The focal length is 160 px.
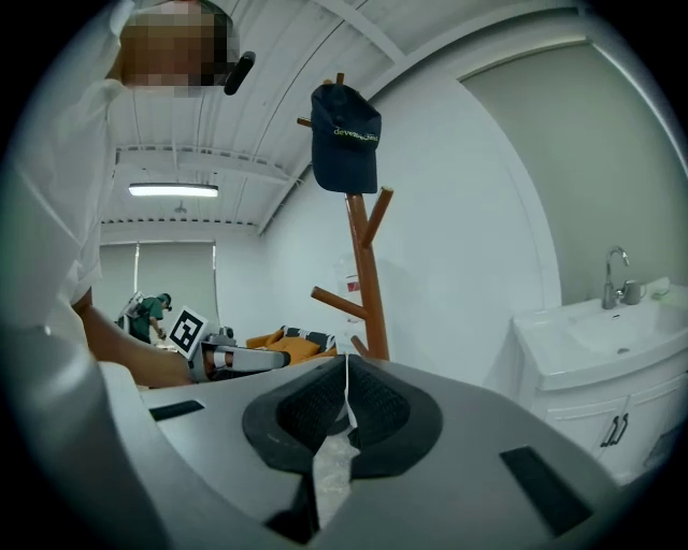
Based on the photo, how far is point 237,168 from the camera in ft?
5.36

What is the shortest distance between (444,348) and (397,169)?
49.70 inches

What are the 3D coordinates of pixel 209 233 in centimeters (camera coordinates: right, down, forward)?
(-302.4, -92.2, 292.1)

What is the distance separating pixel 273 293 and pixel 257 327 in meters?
0.91

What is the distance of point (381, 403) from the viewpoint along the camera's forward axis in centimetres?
6.6

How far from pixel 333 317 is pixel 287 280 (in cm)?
124.5

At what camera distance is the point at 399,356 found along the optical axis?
1070 mm

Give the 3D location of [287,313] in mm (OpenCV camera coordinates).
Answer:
(-957, 629, 2559)

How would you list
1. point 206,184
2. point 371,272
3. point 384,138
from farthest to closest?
point 206,184
point 384,138
point 371,272

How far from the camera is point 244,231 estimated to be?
3389mm

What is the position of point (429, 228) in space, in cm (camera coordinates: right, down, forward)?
(51.5, -28.8, 91.2)

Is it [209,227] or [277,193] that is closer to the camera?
[277,193]

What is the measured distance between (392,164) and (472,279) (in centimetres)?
97.8

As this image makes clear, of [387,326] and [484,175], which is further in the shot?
[387,326]

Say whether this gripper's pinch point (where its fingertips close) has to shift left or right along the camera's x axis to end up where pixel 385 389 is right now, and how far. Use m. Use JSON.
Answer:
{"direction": "right", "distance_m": 0.026}

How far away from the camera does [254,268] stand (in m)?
3.41

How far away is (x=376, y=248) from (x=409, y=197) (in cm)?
43.7

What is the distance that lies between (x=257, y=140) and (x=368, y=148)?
2.14m

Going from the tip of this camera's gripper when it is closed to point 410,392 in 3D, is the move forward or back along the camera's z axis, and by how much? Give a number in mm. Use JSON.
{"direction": "back", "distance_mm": 48}

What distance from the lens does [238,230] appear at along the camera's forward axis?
3.30 m

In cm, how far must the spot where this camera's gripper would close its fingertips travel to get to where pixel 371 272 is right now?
16.4

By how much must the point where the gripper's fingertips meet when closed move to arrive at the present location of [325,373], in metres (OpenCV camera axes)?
(-0.005, 0.006, -0.018)

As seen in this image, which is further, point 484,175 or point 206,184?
point 206,184

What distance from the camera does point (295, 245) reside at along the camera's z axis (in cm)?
229.3

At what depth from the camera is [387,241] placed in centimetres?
114.4

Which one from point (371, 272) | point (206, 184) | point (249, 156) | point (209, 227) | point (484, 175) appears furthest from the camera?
point (209, 227)

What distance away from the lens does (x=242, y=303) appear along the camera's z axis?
123.72 inches
